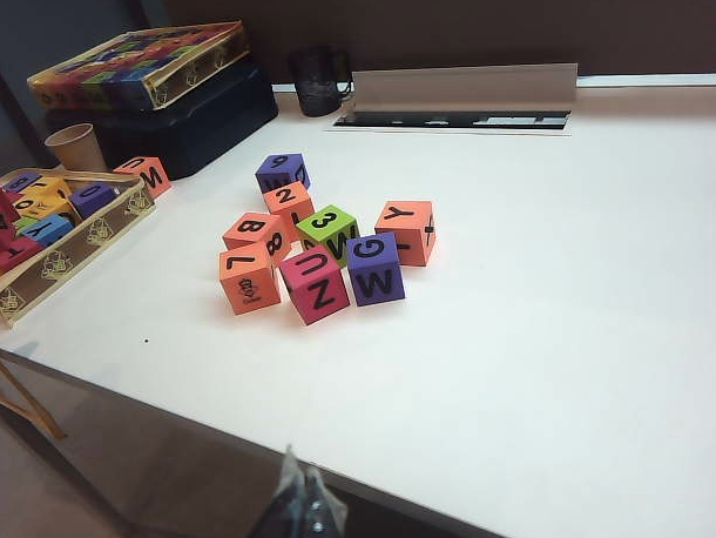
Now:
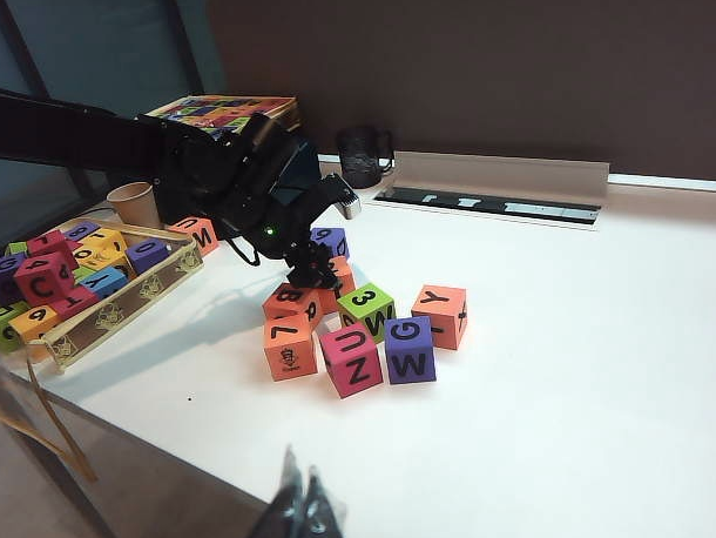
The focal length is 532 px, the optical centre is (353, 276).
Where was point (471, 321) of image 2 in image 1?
[439, 235]
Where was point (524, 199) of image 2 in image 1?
[491, 111]
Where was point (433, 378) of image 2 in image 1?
[403, 296]
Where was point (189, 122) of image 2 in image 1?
[127, 57]
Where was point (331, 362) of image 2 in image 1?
[292, 287]
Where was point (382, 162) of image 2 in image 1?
[340, 86]
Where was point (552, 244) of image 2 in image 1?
[521, 153]
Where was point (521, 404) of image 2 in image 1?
[494, 313]
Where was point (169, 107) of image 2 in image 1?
[106, 46]
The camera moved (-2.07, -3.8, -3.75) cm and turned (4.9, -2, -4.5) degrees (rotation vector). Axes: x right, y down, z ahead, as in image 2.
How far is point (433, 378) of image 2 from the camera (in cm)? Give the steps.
Match in image 1: (403, 296)
Lens distortion: small
Without the rotation = (403, 296) rotated by (-4.9, 2, 4.5) degrees = (419, 347)
Shift in y = 347 - 378 = -31 px
Pixels from centre = 347 - 276 = 71 px
Depth = (focal length * move down - pixels from centre * move ahead) / shift = (532 * (-3.8) - 71 * (-3.75)) / (-31) = (-2021.6 - (-266.25)) / (-31) = -1755.35 / (-31) = 56.6 cm
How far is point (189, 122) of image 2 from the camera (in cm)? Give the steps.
Match in image 1: (127, 57)
Lens distortion: small
Without the rotation = (127, 57) rotated by (-4.9, 2, 4.5) degrees = (171, 96)
Shift in y = 96 - 122 = -26 px
Pixels from centre = 96 - 276 = -180 px
Depth = (focal length * move down - pixels from centre * move ahead) / shift = (532 * (-3.8) - (-180) * (-3.75)) / (-26) = (-2021.6 - 675) / (-26) = -2696.6 / (-26) = 103.7 cm
